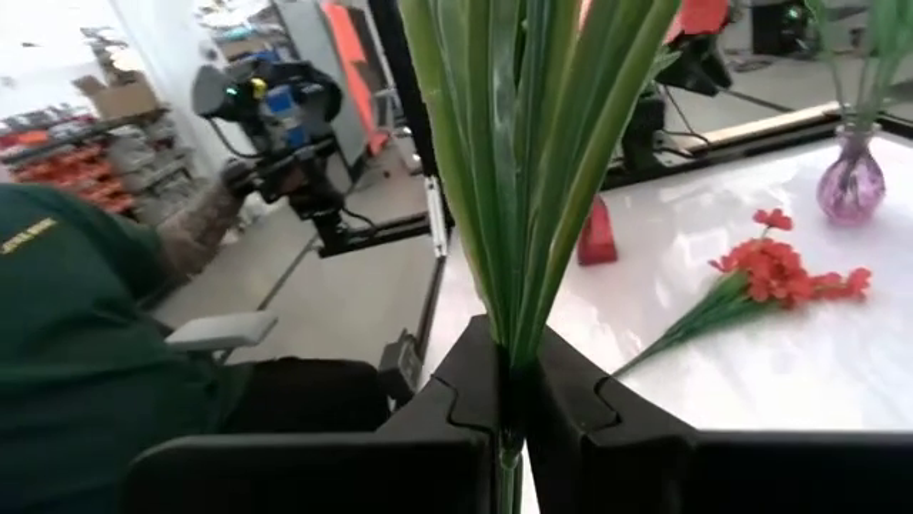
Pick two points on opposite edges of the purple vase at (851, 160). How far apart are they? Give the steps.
Real size ≈ 11.5 cm
Opposite edges: (851, 126), (851, 224)
Size in the image = 224 - 126 = 98 px
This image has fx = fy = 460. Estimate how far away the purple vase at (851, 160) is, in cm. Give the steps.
Distance = focal length · real size / size in the image = 460 · 11.5 / 98 = 54.0 cm
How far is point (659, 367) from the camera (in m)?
0.452
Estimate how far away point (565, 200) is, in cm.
8.1
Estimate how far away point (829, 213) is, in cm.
55.9
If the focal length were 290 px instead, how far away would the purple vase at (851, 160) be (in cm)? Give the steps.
Distance = focal length · real size / size in the image = 290 · 11.5 / 98 = 34.0 cm
